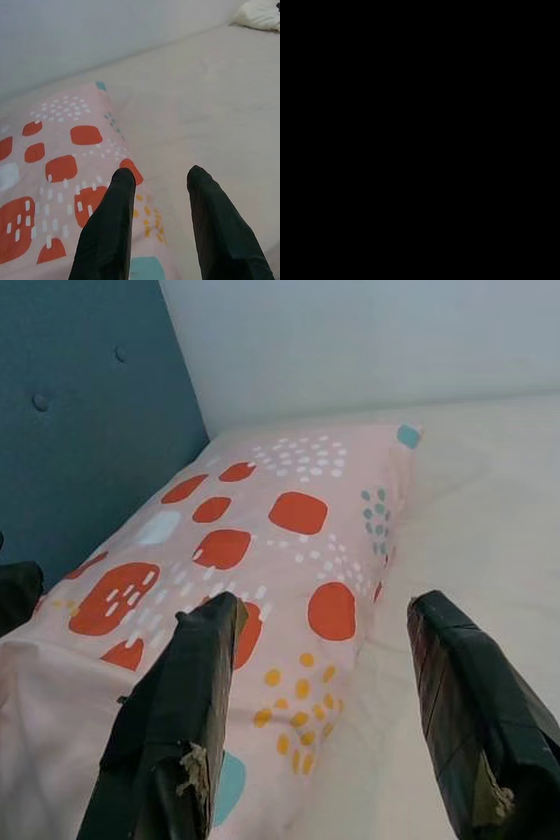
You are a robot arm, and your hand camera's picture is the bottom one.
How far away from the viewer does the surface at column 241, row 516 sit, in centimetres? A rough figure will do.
48 cm
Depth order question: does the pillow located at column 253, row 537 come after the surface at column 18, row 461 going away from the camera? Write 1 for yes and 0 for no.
0
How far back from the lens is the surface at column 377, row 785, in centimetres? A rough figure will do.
39 cm
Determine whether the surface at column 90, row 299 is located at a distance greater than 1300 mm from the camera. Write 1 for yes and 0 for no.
0
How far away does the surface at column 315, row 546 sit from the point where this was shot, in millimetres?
430 mm
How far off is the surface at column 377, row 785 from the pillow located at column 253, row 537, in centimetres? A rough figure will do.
24 cm
